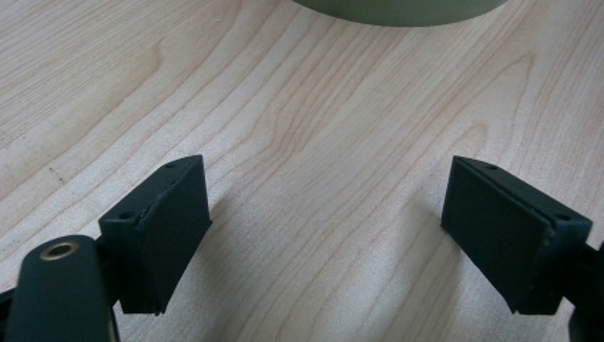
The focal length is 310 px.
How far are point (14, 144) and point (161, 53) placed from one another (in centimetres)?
6.5

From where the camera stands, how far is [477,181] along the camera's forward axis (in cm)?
7.8

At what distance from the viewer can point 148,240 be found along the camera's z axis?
0.062 metres

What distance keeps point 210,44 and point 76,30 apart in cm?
6.4

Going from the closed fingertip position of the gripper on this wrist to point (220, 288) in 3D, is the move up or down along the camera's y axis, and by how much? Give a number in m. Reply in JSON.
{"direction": "down", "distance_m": 0.028}

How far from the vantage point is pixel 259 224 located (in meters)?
0.101

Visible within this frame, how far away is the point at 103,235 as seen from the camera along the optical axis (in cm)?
6.1

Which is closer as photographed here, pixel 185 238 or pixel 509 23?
pixel 185 238

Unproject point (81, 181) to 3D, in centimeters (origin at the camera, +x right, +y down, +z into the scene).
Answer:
(-7.8, 0.4, 10.8)

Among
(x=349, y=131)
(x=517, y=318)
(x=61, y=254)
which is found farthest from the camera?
(x=349, y=131)

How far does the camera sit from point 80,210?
0.103 metres

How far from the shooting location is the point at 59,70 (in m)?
0.131

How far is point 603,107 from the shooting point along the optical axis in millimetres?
123

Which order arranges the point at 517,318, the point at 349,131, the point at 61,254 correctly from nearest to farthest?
the point at 61,254, the point at 517,318, the point at 349,131

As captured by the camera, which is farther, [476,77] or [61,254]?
[476,77]

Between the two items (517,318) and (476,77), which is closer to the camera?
(517,318)

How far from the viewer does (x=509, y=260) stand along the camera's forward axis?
6.9cm

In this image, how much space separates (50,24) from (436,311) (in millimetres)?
198

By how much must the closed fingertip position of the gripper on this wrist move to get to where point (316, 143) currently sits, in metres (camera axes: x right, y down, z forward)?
(-0.004, -0.018, 0.002)

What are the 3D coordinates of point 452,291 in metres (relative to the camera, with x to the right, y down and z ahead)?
(0.045, 0.036, 0.092)

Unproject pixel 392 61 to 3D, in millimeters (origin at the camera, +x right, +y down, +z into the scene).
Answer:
(39, -47, 133)

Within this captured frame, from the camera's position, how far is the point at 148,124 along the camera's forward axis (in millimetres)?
119

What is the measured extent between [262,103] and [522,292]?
10.0 cm

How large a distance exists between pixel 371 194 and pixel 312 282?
3.5 cm

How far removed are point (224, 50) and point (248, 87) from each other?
0.024 meters

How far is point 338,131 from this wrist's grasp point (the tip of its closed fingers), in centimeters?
2.3

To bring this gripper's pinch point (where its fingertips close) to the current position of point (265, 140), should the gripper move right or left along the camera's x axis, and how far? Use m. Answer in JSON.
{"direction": "left", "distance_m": 0.023}
